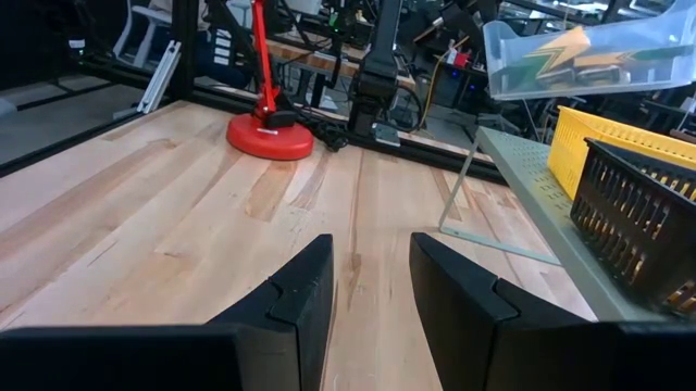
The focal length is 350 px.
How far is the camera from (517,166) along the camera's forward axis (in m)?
0.320

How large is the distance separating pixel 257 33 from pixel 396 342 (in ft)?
1.749

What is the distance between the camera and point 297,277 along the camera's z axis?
0.076 metres

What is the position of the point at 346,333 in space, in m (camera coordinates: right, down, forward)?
(0.000, 0.122, 0.304)

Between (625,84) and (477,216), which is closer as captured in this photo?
(625,84)

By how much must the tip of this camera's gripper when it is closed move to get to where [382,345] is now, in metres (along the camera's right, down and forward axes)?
(0.020, 0.113, 0.192)

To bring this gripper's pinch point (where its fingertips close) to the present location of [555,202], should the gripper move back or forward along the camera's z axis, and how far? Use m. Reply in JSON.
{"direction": "forward", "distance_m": 0.153}

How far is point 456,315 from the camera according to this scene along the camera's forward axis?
0.247 feet

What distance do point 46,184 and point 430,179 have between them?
0.551 meters

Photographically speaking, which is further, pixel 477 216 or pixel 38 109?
pixel 38 109

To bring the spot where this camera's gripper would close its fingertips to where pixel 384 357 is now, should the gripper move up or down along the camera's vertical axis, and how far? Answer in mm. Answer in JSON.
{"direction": "down", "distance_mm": 119}

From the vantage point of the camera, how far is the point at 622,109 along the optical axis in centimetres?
375.2

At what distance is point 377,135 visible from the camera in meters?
0.727

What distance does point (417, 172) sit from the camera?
0.669 metres

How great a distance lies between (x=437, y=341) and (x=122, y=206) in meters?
0.386

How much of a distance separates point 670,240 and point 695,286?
0.022 m

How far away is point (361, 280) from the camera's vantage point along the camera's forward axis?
366 mm

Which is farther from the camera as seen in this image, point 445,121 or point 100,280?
point 445,121

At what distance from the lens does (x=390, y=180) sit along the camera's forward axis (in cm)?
60.5

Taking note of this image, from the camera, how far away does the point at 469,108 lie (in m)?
3.979

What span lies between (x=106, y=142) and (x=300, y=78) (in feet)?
4.489

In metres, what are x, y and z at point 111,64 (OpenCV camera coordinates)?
(-0.469, -0.255, 0.697)

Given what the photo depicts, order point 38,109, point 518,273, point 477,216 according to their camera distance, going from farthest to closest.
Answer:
1. point 38,109
2. point 477,216
3. point 518,273

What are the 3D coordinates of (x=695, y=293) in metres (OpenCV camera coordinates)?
(0.150, 0.044, 0.150)

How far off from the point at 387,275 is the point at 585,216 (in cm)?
21.2

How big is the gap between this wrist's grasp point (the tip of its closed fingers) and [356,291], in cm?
25.5

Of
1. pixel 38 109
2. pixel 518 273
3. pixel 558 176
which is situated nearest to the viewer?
pixel 558 176
